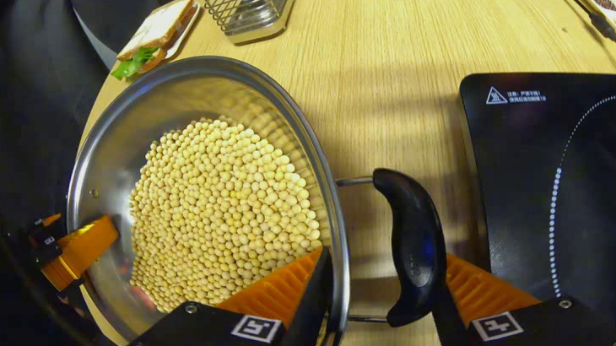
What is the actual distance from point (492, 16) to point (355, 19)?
0.153 metres

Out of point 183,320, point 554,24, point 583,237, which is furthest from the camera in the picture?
point 554,24

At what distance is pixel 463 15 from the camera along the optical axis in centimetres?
21.5

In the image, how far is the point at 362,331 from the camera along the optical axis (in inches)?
6.50

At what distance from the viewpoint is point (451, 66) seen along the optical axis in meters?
0.204

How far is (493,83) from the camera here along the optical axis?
14.3 centimetres

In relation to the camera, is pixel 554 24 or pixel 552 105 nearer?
pixel 552 105

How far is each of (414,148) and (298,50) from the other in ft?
0.549

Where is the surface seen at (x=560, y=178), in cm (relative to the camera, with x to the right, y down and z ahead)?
(14.6, 0.6, 11.3)

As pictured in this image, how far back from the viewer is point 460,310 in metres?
0.070

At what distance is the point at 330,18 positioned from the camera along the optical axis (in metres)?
0.267

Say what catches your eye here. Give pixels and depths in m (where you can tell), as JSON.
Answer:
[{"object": "black induction cooktop", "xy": [591, 199]}, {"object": "pot", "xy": [170, 98], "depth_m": 0.184}, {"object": "cable", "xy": [575, 1]}]

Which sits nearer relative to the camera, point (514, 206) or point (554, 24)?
point (514, 206)

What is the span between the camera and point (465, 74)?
19.8 cm

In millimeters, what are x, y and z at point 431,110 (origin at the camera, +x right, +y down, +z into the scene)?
(97, -57, 199)

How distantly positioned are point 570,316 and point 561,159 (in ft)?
0.402

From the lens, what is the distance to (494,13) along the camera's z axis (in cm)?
20.3

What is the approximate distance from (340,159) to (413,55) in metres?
0.130
